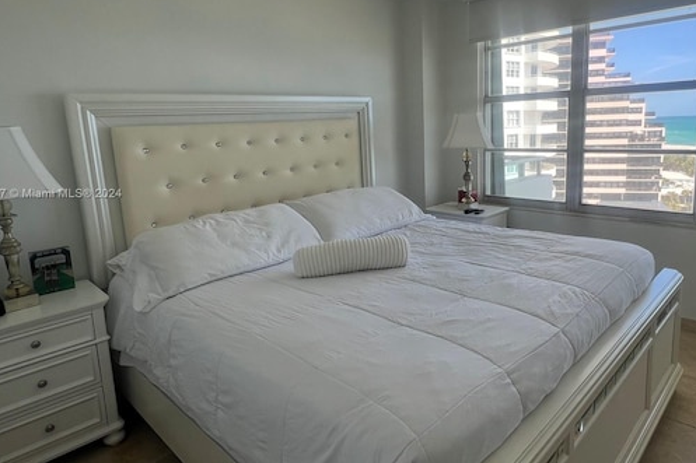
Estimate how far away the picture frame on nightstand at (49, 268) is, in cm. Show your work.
Edges: (48, 249), (55, 292)
Real size ≈ 18.6 cm
Size in pixels = √((55 - 48)² + (292 - 249)²) = 44 px
Focal length ≈ 450 px
Depth = focal length × real size / size in pixels = 450 × 18.6 / 44 = 190.2 cm
